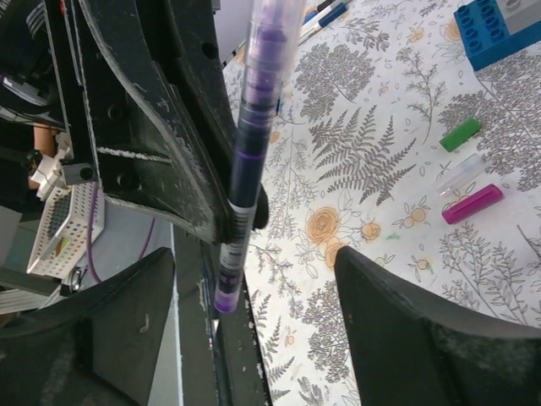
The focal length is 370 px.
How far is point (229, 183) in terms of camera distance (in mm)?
126

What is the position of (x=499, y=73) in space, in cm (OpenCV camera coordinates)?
(19.0, -10.8, 31.1)

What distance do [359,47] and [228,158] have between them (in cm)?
38.8

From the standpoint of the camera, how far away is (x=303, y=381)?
1.038 feet

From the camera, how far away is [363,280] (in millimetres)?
107

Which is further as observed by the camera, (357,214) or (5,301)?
(5,301)

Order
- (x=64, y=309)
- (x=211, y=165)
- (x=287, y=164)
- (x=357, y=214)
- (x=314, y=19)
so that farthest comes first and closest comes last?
(x=314, y=19) > (x=287, y=164) > (x=357, y=214) > (x=211, y=165) > (x=64, y=309)

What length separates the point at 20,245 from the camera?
2.19 meters

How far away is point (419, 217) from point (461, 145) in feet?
0.23

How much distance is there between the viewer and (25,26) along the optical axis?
19.0 cm

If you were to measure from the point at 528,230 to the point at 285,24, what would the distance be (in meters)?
0.24

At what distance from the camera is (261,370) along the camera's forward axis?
352 mm

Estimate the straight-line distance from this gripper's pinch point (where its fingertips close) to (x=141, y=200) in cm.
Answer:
5.4

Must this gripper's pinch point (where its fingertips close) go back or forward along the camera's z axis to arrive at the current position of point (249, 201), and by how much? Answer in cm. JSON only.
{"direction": "back", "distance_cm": 3.2}

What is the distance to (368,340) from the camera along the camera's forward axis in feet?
0.34

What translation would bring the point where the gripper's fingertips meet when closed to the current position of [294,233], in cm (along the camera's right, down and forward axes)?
(3.2, 1.3, 25.0)

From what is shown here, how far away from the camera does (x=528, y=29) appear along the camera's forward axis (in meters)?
0.29

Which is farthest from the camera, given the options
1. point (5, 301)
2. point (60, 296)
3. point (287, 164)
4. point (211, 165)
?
point (5, 301)

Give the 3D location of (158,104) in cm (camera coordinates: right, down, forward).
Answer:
(-4.0, -3.5, 13.0)

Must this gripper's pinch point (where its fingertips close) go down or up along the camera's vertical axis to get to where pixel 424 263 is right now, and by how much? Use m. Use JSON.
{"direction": "down", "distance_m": 0.027}

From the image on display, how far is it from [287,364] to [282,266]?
97 mm

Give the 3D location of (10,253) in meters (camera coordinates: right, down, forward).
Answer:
(-1.572, 0.304, 2.125)

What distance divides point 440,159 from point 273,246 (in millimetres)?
192

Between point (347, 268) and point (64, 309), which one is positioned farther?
point (347, 268)

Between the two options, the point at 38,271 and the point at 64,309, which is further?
the point at 38,271

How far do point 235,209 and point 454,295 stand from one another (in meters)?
0.21

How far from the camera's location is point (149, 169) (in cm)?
15.7
